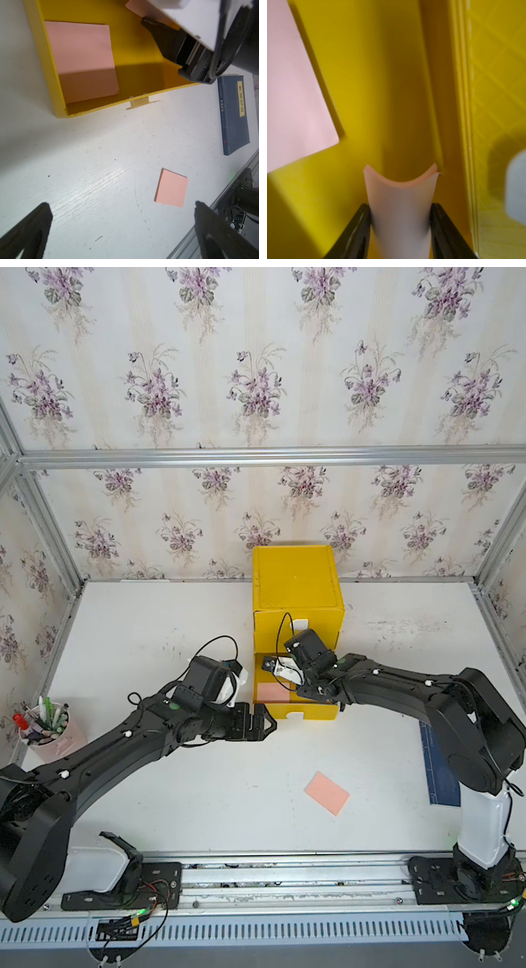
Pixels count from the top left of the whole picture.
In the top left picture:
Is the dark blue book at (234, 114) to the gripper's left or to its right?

right

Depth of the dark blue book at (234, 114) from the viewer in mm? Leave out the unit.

386

